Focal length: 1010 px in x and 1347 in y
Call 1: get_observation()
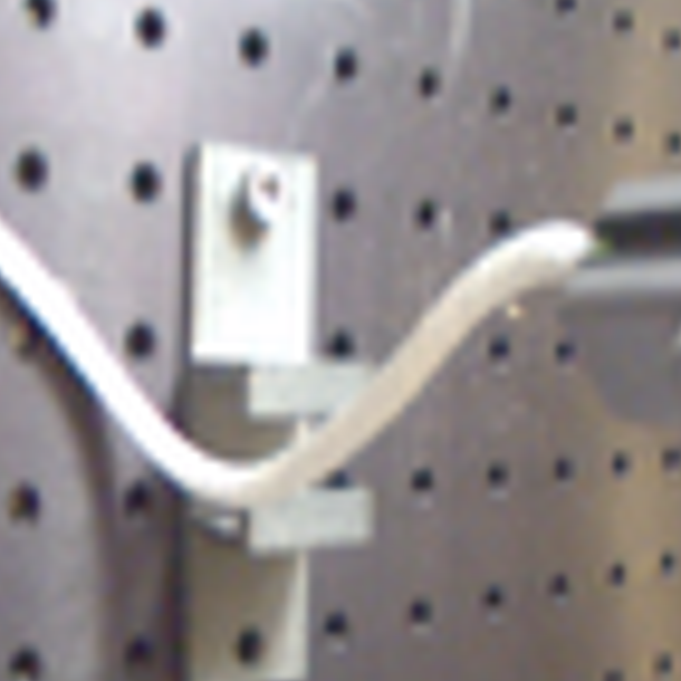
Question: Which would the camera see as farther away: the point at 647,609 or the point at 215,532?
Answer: point at 647,609

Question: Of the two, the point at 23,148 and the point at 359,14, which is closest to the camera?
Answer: point at 23,148

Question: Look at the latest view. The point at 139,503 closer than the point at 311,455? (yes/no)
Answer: No.

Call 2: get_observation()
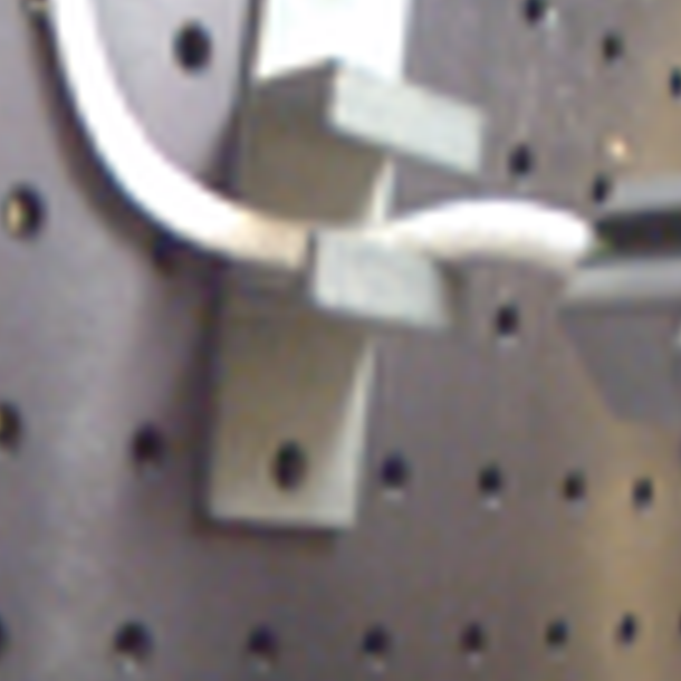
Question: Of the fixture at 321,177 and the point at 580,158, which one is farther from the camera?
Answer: point at 580,158

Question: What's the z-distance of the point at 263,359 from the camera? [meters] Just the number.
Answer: 0.162

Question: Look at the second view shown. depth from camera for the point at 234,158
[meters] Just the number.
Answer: 0.162

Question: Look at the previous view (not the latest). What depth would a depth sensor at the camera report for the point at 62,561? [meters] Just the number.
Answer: 0.191

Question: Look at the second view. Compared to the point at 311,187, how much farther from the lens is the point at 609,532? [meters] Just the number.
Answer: 0.055

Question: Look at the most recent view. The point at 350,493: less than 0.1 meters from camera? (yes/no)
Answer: No.

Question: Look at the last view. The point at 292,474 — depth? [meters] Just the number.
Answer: 0.172

